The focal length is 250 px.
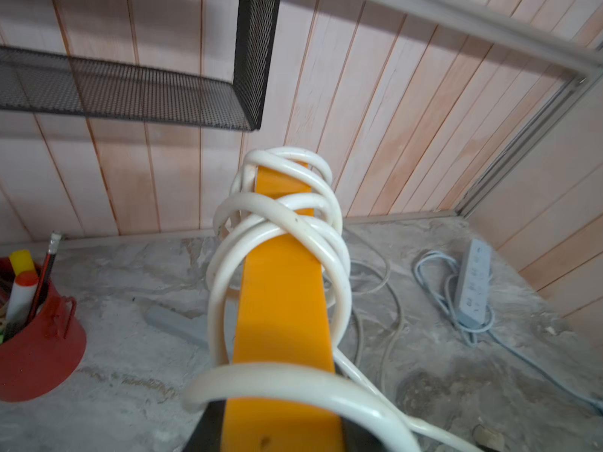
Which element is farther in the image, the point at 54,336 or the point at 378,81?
the point at 378,81

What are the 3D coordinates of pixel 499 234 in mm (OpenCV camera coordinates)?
(535, 22, 733)

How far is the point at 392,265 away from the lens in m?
0.536

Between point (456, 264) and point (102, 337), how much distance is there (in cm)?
64.9

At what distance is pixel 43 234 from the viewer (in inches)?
13.08

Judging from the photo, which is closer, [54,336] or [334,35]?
[54,336]

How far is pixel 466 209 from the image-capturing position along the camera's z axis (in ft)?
2.561

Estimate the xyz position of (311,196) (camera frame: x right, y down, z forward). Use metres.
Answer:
(0.004, -0.012, 0.114)

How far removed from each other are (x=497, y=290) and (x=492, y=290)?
0.015 meters

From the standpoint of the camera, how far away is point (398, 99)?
1.526 ft

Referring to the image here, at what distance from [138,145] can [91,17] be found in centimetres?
12.7

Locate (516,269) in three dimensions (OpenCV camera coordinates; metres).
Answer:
(0.557, 0.106, 0.708)

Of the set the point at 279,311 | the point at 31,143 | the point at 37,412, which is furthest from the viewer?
the point at 31,143

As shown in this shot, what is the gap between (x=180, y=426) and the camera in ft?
0.872

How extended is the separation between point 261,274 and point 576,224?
0.809m

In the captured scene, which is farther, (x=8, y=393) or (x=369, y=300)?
(x=369, y=300)

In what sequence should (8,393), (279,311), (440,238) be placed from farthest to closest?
(440,238) > (8,393) > (279,311)

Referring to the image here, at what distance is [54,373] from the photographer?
24.1cm

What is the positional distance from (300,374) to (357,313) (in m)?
0.390

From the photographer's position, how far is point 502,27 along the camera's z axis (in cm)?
41.3

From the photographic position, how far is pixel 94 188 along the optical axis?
32.7cm

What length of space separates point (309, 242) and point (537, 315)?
2.288ft

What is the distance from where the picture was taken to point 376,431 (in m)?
0.060
